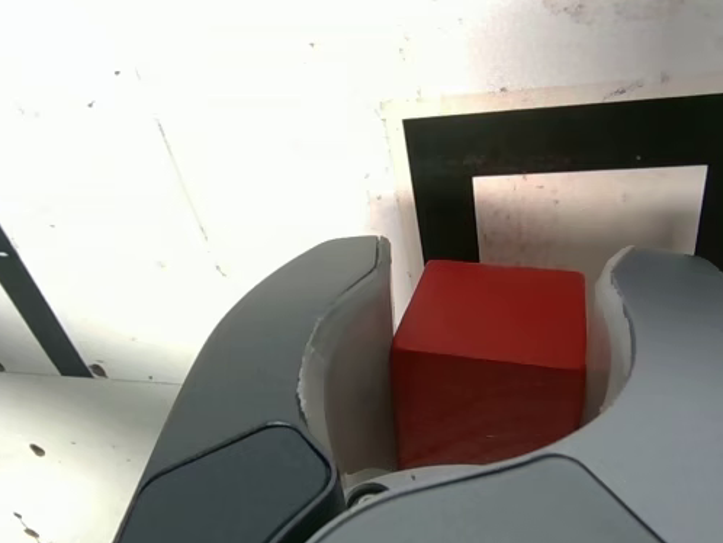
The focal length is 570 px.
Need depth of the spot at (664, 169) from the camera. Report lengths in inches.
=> Close to 5.8 in.
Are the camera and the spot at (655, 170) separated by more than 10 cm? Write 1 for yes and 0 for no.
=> 1
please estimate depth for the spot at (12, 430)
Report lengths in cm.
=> 32.4 cm or so.
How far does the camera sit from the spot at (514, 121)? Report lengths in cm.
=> Somewhere near 15.2 cm.
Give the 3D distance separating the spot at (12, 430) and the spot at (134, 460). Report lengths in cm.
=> Around 7.8 cm, point to point.
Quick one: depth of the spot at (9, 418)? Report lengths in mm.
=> The depth is 317 mm.
